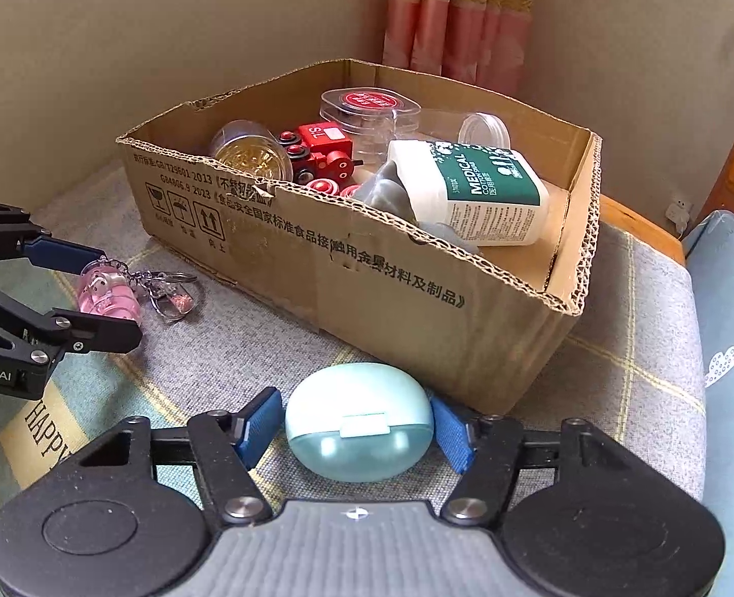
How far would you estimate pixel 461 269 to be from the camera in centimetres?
11.5

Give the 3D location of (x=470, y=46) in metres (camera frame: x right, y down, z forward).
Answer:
(0.209, -0.503, 0.611)

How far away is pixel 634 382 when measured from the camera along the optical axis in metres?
0.179

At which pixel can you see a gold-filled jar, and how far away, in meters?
(250, 157), 0.197 meters

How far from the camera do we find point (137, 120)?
0.331m

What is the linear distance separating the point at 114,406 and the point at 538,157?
358mm

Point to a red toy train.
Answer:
[318,149]

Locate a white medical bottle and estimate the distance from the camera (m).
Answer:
[476,190], 0.180 m

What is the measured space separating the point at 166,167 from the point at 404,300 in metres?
0.135

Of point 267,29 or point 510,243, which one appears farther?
point 267,29

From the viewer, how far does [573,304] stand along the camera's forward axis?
106 mm

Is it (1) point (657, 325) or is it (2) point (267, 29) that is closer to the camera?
(1) point (657, 325)

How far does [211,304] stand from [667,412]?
10.85 inches

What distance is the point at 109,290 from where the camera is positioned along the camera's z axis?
0.552ft

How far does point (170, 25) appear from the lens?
294 millimetres

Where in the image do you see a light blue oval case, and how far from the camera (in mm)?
[360,421], 121 mm

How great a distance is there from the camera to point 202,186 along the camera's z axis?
15.7 cm

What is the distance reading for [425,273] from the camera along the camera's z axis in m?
0.123

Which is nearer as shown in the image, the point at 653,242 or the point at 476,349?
the point at 476,349

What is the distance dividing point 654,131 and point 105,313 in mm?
1373

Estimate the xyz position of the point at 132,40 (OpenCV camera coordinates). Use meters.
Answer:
(-0.243, -0.273, 0.268)
